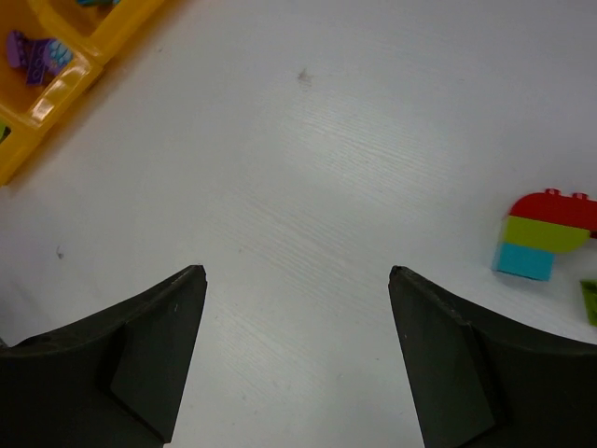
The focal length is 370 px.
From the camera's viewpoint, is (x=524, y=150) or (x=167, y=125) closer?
(x=524, y=150)

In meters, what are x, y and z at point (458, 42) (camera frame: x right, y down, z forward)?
(0.136, -0.151, 0.304)

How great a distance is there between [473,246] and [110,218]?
1.235ft

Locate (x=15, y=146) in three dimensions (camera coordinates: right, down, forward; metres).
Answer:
(-0.339, -0.093, 0.440)

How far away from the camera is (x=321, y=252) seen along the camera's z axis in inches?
12.76

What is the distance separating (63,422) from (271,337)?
10.83 inches

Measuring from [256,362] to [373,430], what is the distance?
113 mm

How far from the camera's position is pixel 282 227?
1.119ft

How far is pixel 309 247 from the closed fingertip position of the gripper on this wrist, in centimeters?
18.0

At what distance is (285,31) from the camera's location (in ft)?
1.203

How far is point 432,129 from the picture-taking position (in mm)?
303

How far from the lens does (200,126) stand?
390 millimetres

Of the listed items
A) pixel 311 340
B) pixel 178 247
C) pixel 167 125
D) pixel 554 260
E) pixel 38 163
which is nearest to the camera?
pixel 554 260

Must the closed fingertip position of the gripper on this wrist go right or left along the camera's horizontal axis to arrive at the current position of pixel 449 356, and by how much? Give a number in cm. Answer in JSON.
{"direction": "right", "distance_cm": 3.7}

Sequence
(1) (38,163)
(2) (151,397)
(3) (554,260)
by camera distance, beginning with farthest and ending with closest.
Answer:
(1) (38,163), (3) (554,260), (2) (151,397)

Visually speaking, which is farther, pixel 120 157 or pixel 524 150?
pixel 120 157

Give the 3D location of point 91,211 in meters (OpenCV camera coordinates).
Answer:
(-0.241, -0.013, 0.433)

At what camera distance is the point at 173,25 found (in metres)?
0.423

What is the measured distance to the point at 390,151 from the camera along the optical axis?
1.028ft

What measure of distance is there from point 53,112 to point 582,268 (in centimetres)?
54.2

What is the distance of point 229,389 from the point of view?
0.339 m

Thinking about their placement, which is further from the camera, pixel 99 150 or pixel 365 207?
pixel 99 150

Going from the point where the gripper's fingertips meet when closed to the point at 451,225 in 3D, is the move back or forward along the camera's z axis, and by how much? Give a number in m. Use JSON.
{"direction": "forward", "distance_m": 0.140}

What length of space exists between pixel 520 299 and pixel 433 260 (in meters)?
0.066

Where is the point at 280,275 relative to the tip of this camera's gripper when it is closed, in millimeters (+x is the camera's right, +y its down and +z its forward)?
(-14, 28, 186)

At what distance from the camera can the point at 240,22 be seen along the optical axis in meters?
0.388
